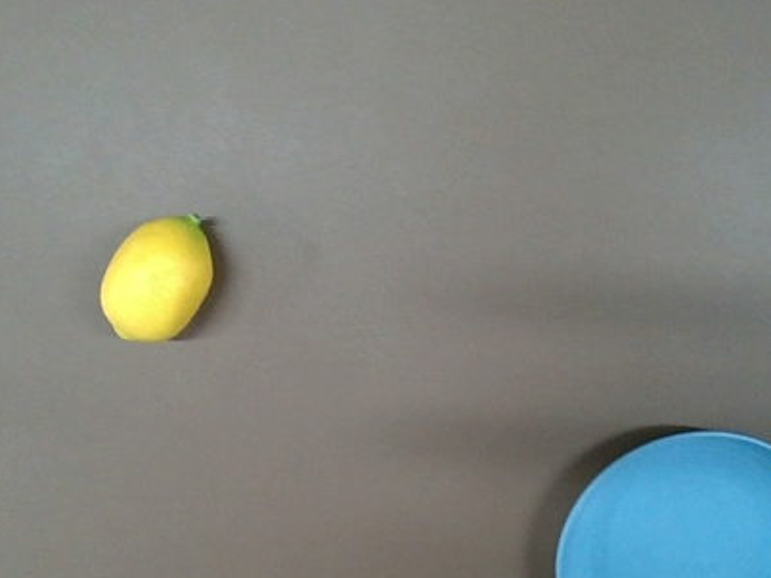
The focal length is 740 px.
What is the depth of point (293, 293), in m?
0.521
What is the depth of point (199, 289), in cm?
49.1
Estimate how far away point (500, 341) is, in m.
0.521
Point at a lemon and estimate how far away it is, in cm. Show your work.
Pixel: (159, 274)
Opposite edges: (150, 222), (162, 339)
Apparent size = sqrt((162 - 150)^2 + (339 - 222)^2) = 118 px
Real size ≈ 7.6 cm
Distance from the camera = focal length * real size / apparent size = 740 * 7.6 / 118 = 47.7 cm
